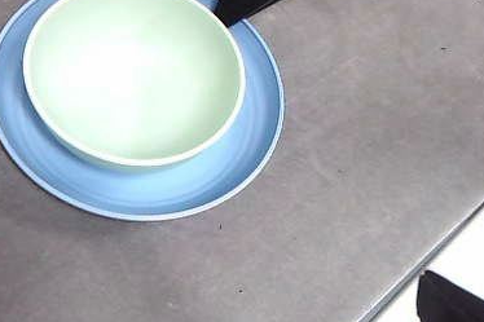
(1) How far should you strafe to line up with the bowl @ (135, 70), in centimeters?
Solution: 5.0 to the left
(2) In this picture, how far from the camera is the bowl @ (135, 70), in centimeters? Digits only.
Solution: 42.5
